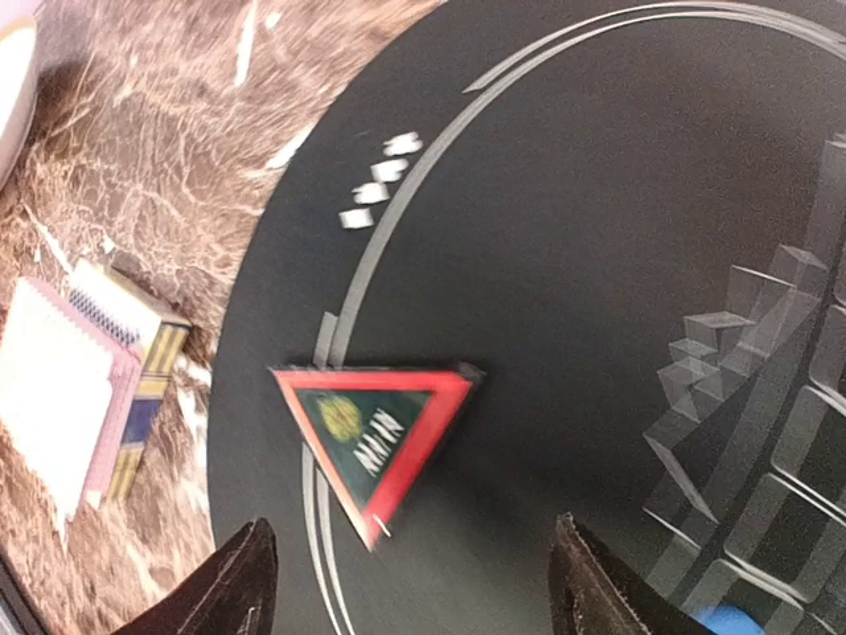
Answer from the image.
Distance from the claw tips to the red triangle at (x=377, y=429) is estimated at 4.9 cm.
